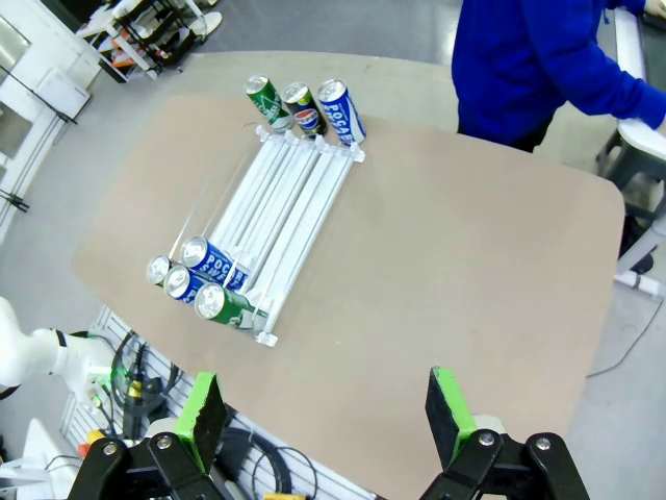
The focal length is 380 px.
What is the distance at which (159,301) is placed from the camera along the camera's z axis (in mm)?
729

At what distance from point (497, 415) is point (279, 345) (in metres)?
0.358

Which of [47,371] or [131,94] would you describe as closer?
[47,371]

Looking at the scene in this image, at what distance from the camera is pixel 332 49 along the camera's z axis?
2.100 m

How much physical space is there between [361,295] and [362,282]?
0.81 inches

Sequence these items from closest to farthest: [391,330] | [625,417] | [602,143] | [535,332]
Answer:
[535,332] → [391,330] → [625,417] → [602,143]

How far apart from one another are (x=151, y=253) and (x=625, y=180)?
153.1cm

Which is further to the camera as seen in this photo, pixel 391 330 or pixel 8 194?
pixel 8 194

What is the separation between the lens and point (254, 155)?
0.768 m

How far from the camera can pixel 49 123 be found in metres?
3.009

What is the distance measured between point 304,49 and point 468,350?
228.1 cm

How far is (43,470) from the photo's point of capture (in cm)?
77.9

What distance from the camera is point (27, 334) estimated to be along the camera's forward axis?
2252mm

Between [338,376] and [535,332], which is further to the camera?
[338,376]

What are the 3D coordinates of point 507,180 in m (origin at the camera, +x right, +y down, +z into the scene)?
(0.285, -0.130, 0.569)

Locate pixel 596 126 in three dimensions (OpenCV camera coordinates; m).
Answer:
(1.283, -0.650, 1.451)

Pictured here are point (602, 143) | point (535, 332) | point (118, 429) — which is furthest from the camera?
point (602, 143)

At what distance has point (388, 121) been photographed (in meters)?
0.685

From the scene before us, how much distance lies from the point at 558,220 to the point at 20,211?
4393mm

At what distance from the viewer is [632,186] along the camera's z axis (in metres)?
1.280

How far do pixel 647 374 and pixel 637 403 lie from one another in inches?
4.82

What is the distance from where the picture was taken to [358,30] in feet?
6.888

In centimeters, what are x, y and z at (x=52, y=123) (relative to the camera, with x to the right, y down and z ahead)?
(-299.1, -144.9, 304.4)
